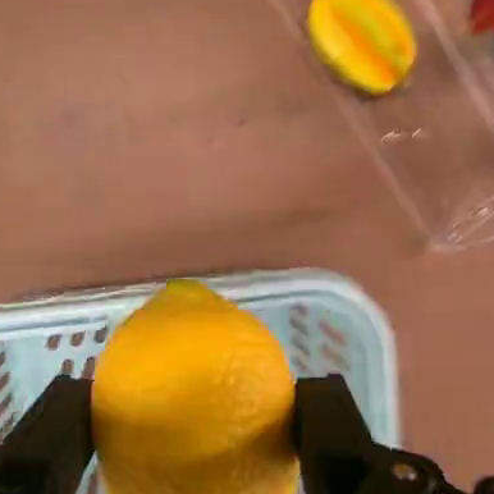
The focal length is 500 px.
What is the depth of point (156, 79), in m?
0.445
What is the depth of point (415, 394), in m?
0.523
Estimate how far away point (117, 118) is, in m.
0.445
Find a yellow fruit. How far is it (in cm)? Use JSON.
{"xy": [192, 394], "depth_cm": 11.8}
